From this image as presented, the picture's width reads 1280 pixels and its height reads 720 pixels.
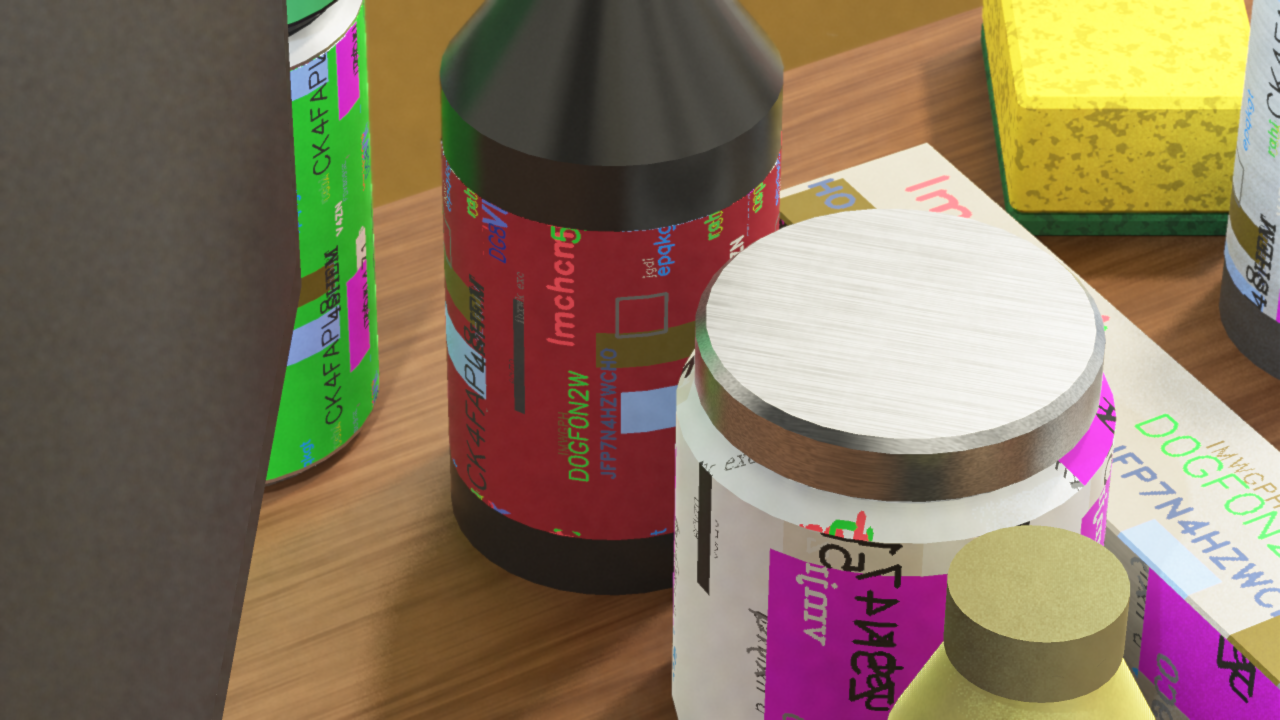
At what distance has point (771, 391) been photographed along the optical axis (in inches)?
28.99

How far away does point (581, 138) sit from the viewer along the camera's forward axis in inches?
30.55

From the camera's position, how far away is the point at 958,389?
737 millimetres

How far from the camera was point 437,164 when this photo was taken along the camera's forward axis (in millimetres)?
2642

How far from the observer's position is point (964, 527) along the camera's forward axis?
734 mm

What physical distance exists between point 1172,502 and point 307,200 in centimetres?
18.7

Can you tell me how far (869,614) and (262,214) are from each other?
0.493 feet

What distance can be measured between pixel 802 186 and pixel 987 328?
0.491 feet

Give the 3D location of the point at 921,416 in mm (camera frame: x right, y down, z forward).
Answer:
(51, 10, 731)

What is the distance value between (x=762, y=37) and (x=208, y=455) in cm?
23.1

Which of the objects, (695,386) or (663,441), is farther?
(663,441)

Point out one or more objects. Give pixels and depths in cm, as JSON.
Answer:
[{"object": "sponge", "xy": [1116, 113], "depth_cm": 92.5}]

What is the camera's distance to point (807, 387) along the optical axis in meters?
0.74

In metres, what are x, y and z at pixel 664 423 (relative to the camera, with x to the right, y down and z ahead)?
(0.005, 0.013, 0.815)

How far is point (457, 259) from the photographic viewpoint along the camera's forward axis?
2.666 ft

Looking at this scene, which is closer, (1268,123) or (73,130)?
(73,130)

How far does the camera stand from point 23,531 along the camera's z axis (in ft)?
1.48
